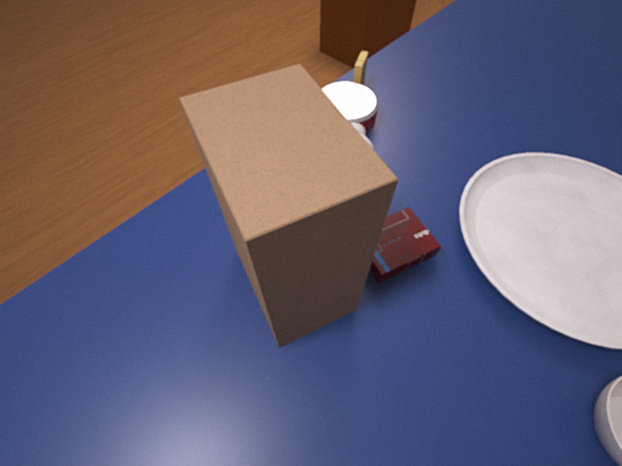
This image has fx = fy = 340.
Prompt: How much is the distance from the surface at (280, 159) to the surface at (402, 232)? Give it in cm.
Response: 20.9

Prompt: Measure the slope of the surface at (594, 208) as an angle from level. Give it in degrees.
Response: 0

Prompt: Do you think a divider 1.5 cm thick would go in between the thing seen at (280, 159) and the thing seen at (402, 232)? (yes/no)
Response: yes

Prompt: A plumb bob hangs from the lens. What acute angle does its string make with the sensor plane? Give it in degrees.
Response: 57

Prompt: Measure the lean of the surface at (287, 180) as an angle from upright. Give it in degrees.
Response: 90

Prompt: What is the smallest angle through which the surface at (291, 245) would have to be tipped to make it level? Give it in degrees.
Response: 90

